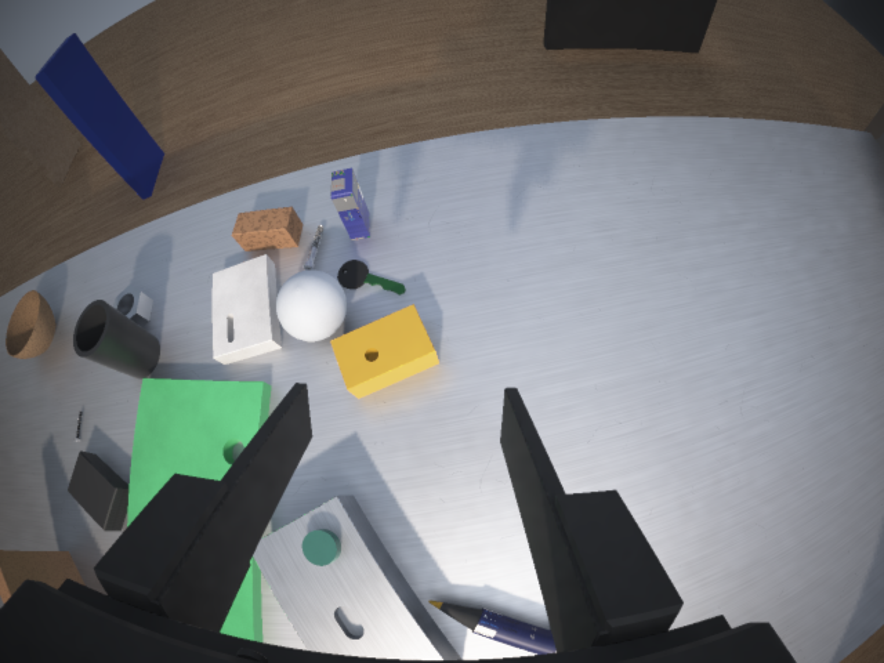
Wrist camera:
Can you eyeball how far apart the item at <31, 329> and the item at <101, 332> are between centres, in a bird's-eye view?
8.1 inches

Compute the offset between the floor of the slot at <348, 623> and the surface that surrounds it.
0.3 inches

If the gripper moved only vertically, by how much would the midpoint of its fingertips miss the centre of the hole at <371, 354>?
2.8 inches

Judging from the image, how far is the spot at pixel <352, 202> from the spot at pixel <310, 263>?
2.6 inches

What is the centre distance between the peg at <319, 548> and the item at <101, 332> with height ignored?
9.8 inches

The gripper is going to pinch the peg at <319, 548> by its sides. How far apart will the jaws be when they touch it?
0.9 inches

